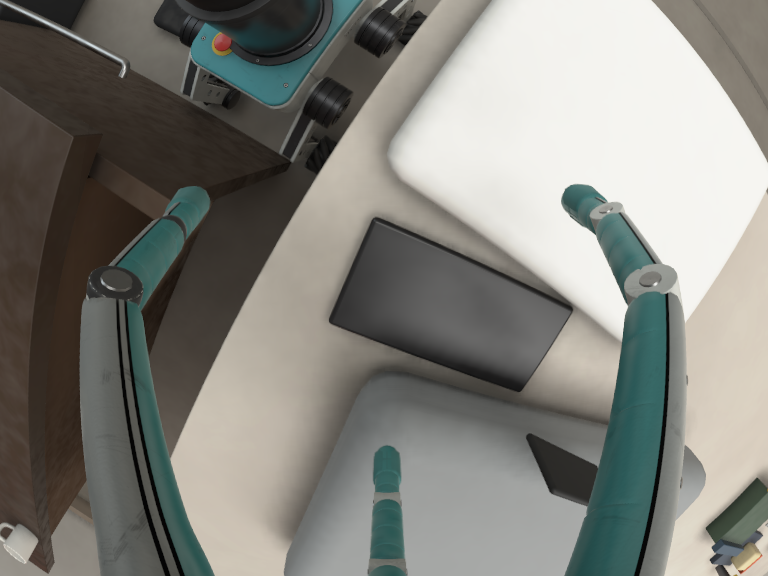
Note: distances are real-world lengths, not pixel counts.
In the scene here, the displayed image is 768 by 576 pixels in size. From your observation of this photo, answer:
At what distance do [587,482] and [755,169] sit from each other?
0.281m

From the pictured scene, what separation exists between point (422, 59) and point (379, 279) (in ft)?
0.520

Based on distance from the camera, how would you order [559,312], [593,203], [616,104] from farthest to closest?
[559,312] → [616,104] → [593,203]

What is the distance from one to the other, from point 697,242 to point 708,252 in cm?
1.8

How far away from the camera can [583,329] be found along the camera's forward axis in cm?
31.3

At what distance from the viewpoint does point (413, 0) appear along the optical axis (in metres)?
0.675

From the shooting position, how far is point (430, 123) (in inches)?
8.17

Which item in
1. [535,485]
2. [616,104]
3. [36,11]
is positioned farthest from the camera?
[36,11]

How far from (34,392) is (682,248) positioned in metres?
0.755

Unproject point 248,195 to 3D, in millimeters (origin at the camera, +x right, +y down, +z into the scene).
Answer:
(-380, -259, 1044)

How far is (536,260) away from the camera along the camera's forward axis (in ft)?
0.785

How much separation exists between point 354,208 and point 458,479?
0.205 m

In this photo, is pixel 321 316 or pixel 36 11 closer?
pixel 321 316

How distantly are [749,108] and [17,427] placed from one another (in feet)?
7.237

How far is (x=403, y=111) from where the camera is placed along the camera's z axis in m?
0.249

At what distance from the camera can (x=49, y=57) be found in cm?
49.9

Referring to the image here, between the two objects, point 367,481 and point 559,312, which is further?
point 559,312

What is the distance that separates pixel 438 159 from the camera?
21.4cm

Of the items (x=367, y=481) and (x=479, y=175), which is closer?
(x=479, y=175)

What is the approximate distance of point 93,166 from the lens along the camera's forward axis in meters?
0.342

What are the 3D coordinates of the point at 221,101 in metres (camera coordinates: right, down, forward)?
(-0.414, -0.475, 0.872)

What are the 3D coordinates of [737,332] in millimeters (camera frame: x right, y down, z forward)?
(407, 51, 324)

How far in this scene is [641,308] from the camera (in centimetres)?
7.3
